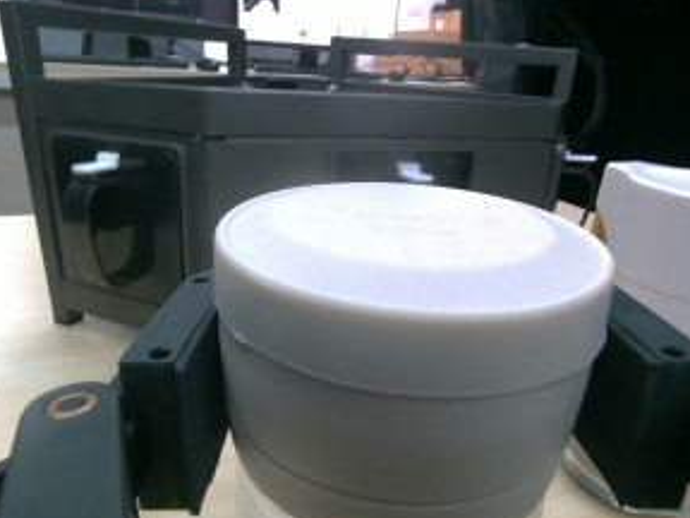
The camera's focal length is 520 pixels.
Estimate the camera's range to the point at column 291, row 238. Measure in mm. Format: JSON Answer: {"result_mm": 81}
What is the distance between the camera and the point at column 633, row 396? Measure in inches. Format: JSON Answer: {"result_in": 3.0}
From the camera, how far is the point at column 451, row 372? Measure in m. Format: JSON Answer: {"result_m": 0.064}
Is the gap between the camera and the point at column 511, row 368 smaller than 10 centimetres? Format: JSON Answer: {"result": true}
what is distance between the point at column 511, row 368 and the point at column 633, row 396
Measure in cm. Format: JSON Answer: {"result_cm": 2.4}
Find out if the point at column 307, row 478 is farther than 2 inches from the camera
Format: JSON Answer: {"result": true}
